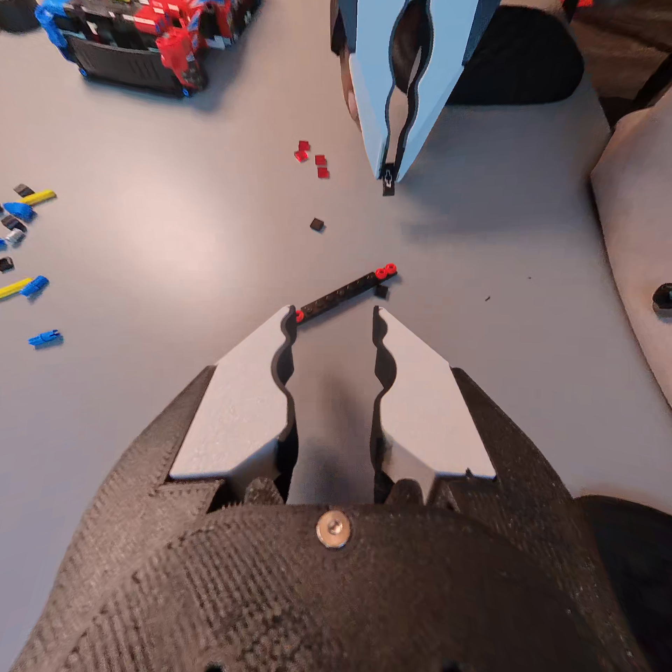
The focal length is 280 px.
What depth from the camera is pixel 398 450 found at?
6.8 cm

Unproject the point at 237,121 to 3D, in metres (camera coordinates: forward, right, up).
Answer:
(0.246, -0.086, 0.187)

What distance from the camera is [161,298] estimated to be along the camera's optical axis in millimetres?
187

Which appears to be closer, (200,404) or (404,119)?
(200,404)

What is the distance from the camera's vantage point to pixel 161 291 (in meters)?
0.189

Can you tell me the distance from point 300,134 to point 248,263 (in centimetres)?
13.4

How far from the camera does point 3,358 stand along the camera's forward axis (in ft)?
0.553

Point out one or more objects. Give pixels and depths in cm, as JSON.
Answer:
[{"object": "smooth grey table", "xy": [152, 225], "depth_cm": 20.6}, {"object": "small black square tile", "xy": [317, 224], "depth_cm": 20.8}]

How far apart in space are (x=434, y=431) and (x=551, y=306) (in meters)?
0.182

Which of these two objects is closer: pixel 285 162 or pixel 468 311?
pixel 468 311

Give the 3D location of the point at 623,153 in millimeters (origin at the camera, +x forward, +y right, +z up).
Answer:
(206, 210, 133)

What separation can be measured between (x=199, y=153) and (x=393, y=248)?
0.584ft

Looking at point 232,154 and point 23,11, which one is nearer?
point 232,154

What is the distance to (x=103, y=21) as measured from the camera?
0.702 ft

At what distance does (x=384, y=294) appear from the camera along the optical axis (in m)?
0.191

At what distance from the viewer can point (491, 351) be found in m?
0.184

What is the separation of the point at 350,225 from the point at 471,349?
12.4 centimetres

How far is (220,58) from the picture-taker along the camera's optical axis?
0.274 meters
